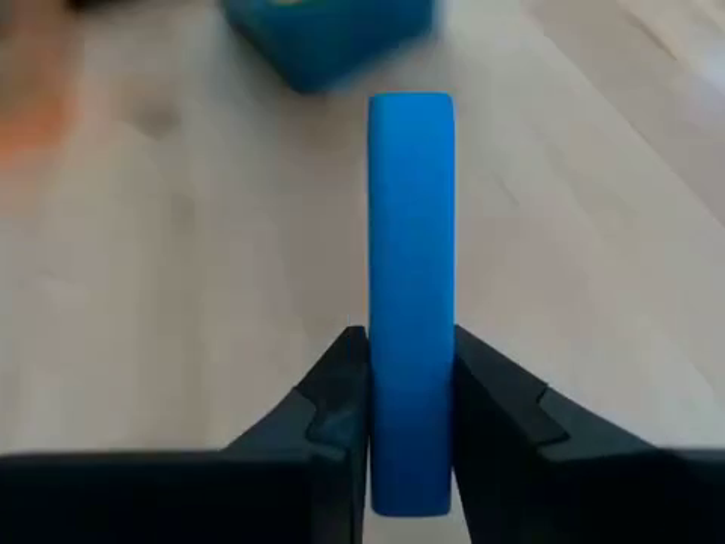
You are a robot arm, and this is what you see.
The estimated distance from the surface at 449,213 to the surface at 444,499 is 52 millimeters.
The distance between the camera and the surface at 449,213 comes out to 89 millimeters.
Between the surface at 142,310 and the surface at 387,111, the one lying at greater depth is the surface at 142,310.
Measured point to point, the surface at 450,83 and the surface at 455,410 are 256 millimeters apart.
